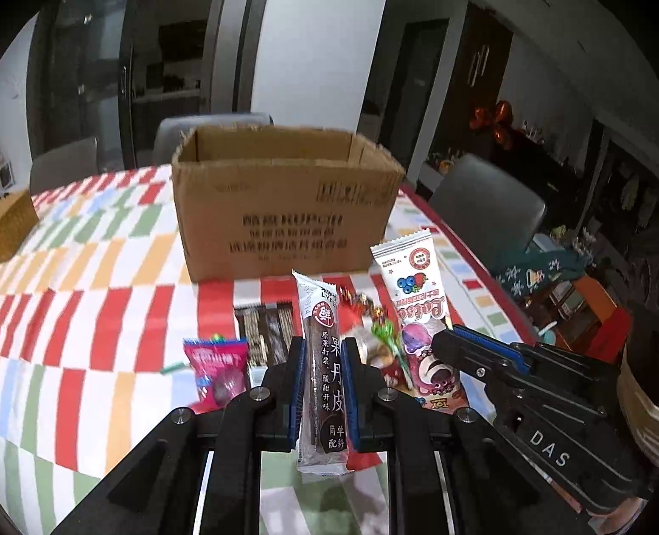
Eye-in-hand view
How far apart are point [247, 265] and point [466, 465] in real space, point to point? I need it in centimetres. roughly 28.1 cm
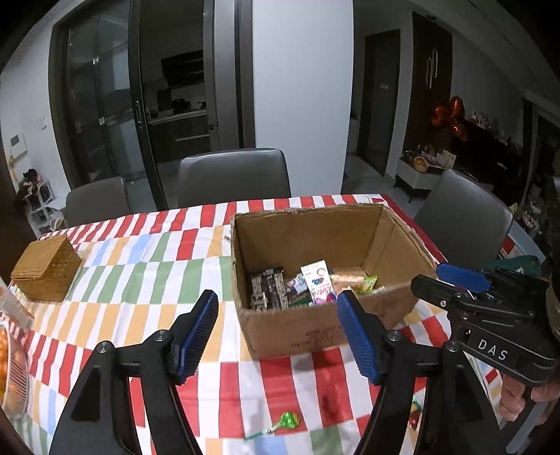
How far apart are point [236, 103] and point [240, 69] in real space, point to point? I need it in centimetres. roughly 23.6 cm
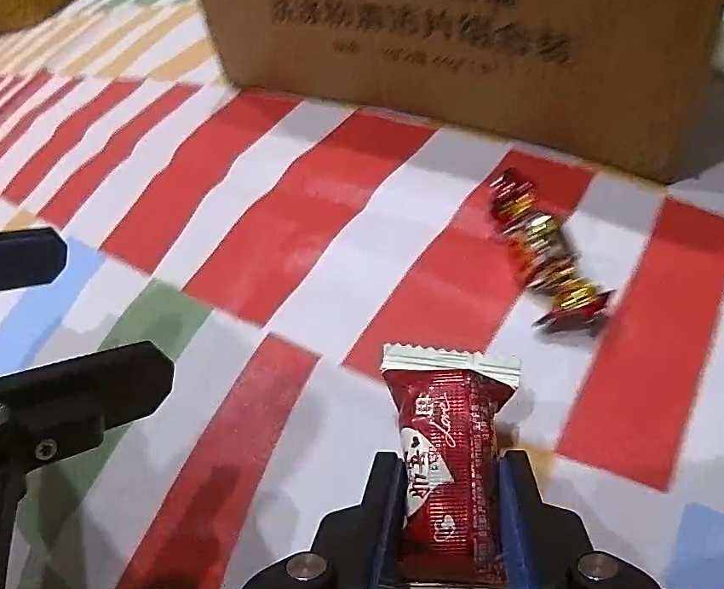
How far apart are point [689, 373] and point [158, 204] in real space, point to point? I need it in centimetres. roughly 22.7 cm
